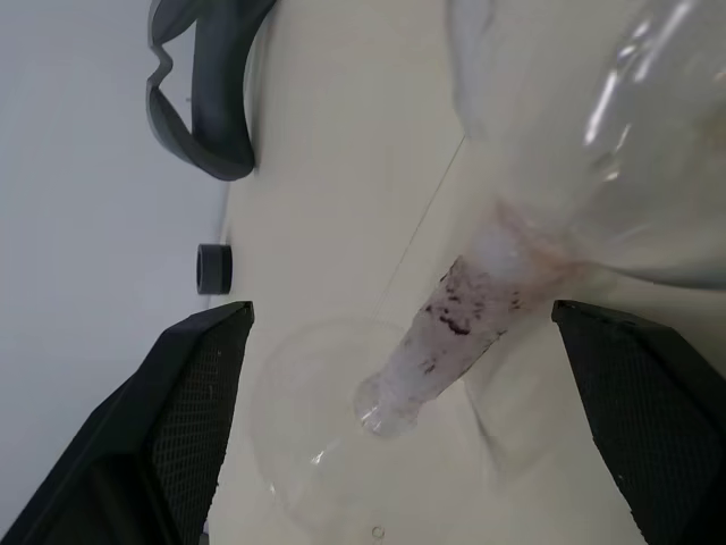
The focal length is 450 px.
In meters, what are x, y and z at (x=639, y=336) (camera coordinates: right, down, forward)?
(0.047, 0.010, 0.071)

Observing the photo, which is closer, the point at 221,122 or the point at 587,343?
the point at 587,343

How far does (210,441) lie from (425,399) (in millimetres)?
73

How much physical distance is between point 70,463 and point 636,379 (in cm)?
8.2

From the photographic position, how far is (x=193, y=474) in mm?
66

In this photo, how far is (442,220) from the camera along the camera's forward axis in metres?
0.170

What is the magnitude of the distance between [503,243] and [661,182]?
0.033 metres

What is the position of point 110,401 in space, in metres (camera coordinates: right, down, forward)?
(-0.033, 0.017, 0.061)

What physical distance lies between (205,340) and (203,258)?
19.95 inches

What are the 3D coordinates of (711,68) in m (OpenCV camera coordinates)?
(0.068, -0.039, 0.082)

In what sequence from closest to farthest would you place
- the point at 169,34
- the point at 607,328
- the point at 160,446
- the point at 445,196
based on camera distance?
the point at 160,446, the point at 607,328, the point at 445,196, the point at 169,34

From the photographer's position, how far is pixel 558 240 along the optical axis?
0.093 meters

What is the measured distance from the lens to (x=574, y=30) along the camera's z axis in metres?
0.106

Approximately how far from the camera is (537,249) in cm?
9.2

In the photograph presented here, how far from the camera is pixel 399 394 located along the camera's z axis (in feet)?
0.416

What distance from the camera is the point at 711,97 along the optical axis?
0.265ft

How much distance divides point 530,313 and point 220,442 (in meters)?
0.075

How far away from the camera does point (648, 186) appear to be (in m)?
0.088

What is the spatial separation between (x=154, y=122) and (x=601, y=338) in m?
0.342

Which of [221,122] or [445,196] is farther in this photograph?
[221,122]

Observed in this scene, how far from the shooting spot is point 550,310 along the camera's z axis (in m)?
0.101

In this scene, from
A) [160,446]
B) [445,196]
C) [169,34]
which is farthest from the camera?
[169,34]

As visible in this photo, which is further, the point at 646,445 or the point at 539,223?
the point at 539,223
